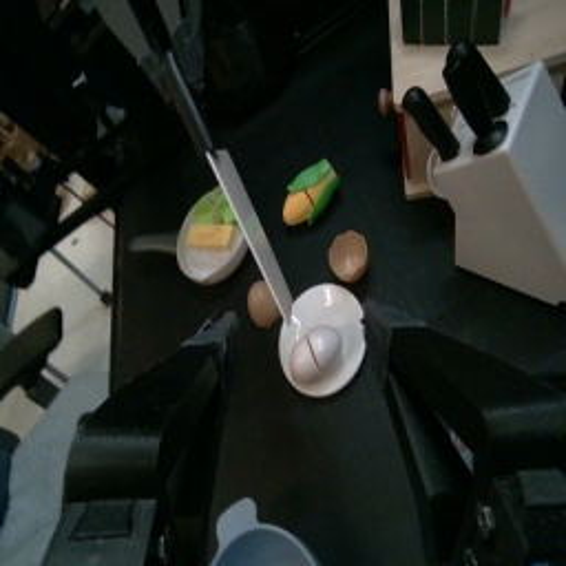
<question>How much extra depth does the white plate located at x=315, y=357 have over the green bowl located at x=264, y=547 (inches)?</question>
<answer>It's 1.8 in deeper.</answer>
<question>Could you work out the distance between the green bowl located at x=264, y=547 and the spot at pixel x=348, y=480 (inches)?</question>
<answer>Just about 3.4 in.</answer>
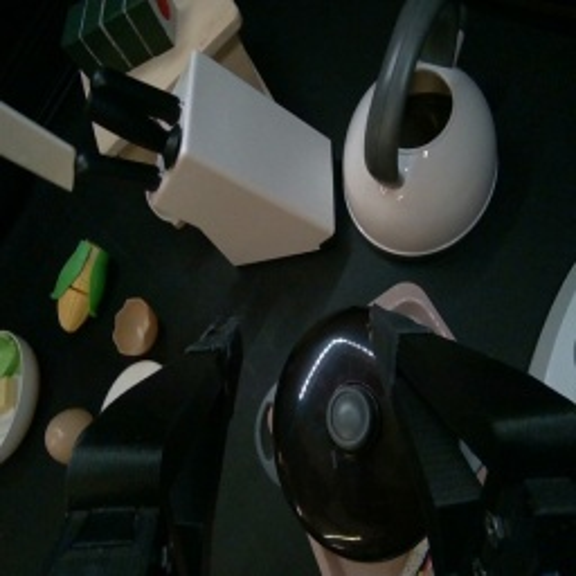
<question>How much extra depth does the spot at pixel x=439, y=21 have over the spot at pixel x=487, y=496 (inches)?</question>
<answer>It's 6.0 in deeper.</answer>
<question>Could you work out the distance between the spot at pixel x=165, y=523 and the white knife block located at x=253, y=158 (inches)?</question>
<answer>Just about 8.3 in.</answer>
